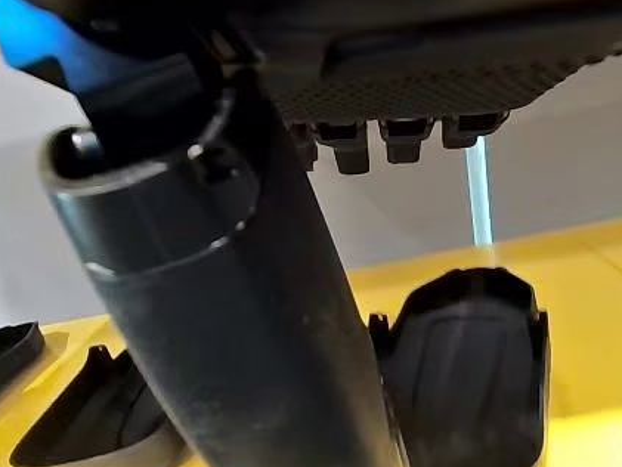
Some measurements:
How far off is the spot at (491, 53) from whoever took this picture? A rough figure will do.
6 centimeters
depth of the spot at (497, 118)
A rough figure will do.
10 centimeters
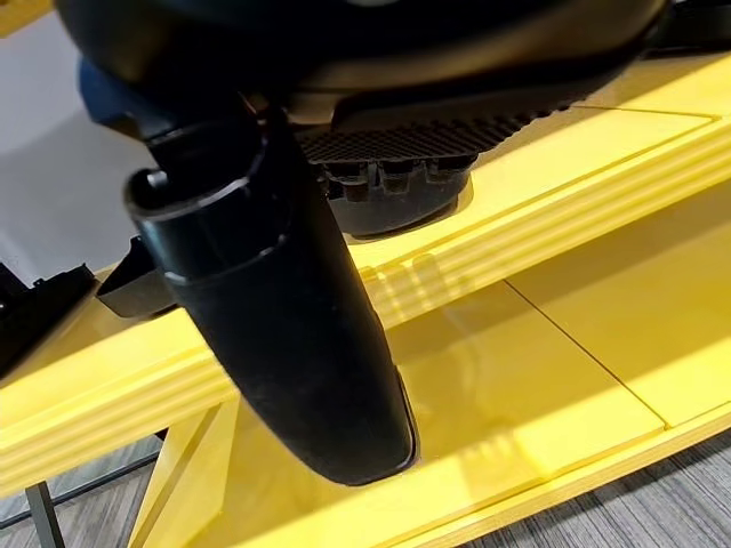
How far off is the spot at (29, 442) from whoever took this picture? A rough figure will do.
26 centimeters
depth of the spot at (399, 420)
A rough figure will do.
8 centimeters
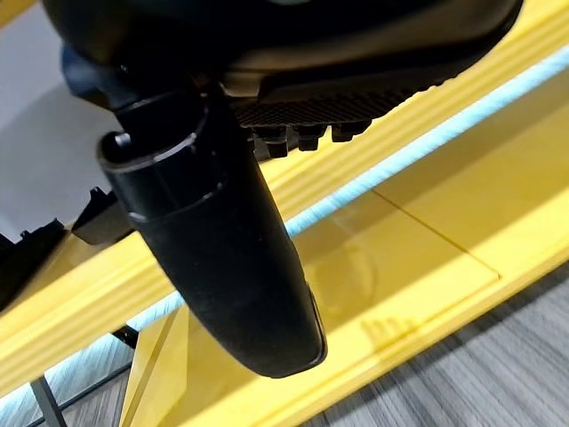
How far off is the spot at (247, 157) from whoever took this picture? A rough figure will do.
6 centimeters
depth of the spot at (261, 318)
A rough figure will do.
7 centimeters
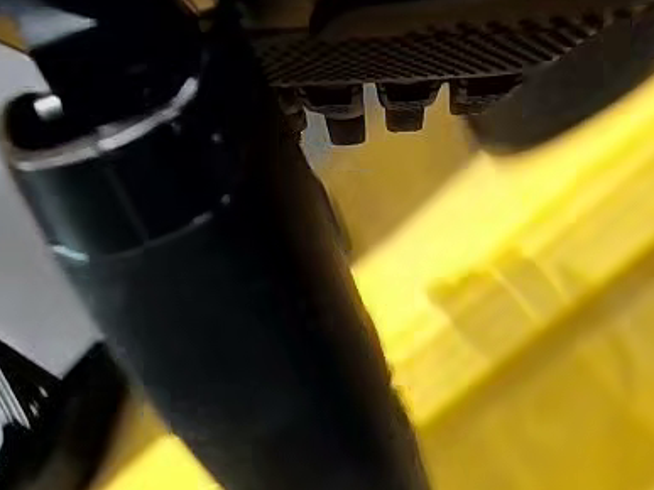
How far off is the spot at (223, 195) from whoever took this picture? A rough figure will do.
6 centimeters
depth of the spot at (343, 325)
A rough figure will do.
7 centimeters
